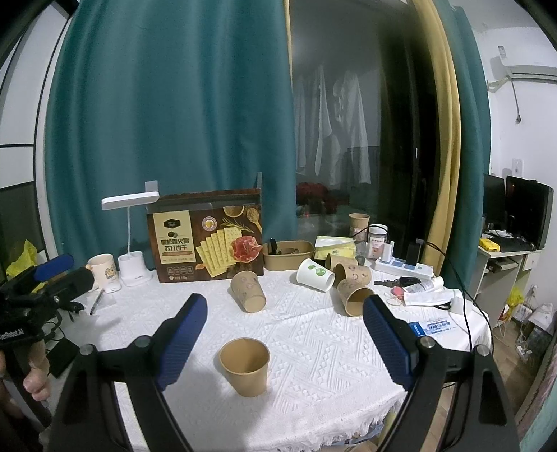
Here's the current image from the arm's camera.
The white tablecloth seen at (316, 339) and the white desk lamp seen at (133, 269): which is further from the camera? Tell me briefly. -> I think the white desk lamp.
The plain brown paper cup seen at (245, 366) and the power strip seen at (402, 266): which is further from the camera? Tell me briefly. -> I think the power strip.
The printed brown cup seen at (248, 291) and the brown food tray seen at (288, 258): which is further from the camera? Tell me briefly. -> I think the brown food tray.
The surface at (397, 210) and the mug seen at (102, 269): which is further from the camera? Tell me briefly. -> I think the surface at (397, 210).
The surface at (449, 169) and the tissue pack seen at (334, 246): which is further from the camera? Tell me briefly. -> I think the surface at (449, 169).
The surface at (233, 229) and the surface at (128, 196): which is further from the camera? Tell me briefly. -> I think the surface at (233, 229).
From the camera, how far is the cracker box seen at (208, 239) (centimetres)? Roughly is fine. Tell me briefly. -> It's roughly 61 cm from the lens.
